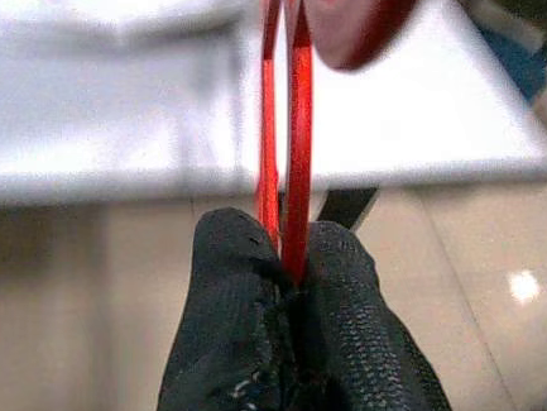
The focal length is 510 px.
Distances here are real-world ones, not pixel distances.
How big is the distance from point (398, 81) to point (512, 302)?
918mm

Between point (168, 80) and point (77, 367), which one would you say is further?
point (77, 367)

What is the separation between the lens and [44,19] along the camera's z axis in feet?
0.91

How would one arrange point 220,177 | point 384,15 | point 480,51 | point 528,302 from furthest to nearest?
point 528,302 > point 480,51 > point 220,177 > point 384,15

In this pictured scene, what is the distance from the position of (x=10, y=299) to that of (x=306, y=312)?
949mm

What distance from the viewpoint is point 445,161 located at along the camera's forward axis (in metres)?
0.30

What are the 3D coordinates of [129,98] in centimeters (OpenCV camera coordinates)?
(-7.7, -5.7, 26.6)

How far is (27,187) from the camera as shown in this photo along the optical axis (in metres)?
0.22

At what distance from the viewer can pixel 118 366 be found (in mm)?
861

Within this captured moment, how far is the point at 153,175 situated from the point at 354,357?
0.20 metres

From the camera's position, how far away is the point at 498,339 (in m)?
1.04

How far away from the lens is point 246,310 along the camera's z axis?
6.4 centimetres

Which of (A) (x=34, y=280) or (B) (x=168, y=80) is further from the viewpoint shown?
(A) (x=34, y=280)

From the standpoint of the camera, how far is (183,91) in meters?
0.28

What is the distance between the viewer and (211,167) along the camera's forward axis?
0.25 m

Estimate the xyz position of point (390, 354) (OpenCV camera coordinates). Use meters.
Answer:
(0.014, 0.018, 0.061)
